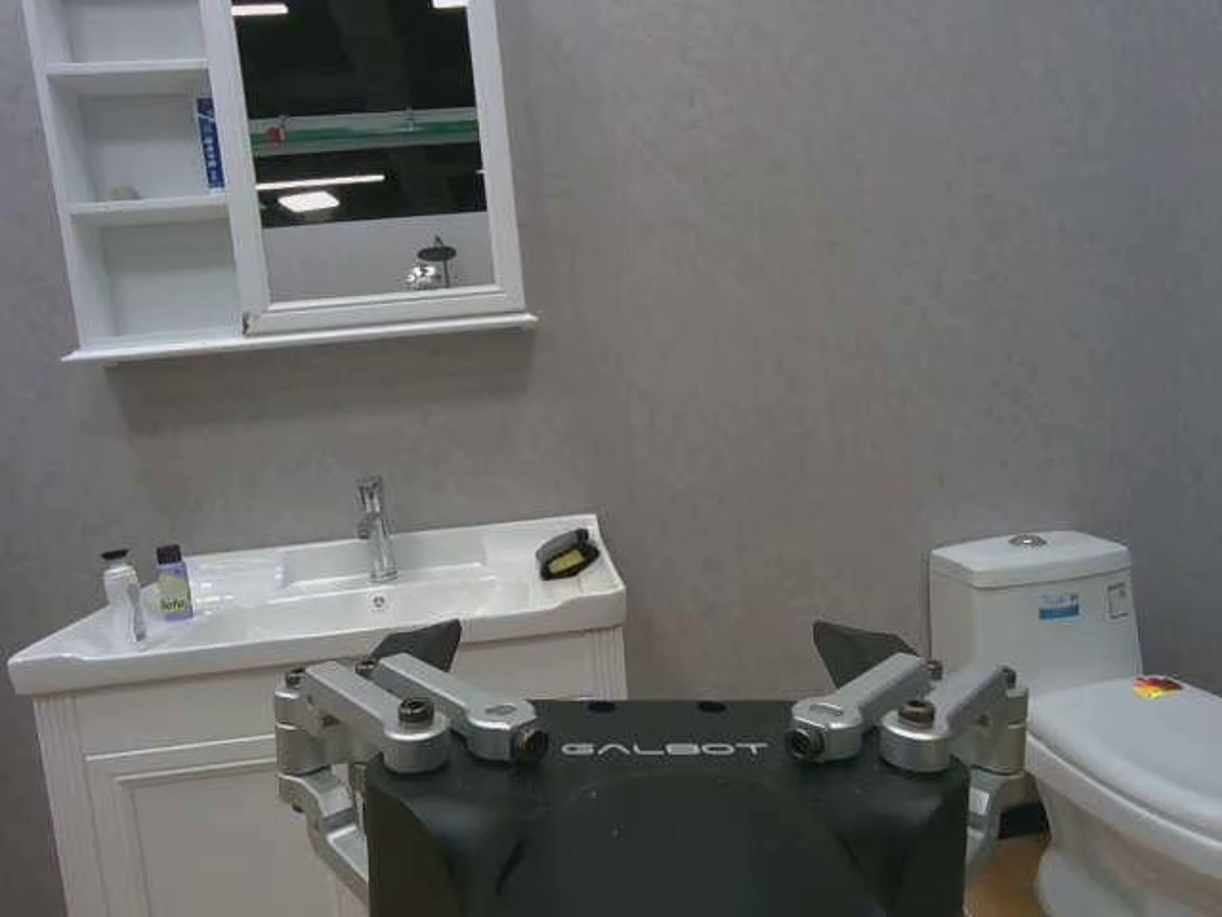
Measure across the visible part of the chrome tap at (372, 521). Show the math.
Physical size ≈ 19.3 cm
Endpoints: (365, 478), (382, 581)
Size in pixels = √((382 - 365)² + (581 - 478)²) = 104 px
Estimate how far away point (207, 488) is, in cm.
137.7
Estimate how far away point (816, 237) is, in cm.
143.8
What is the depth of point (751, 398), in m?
1.461
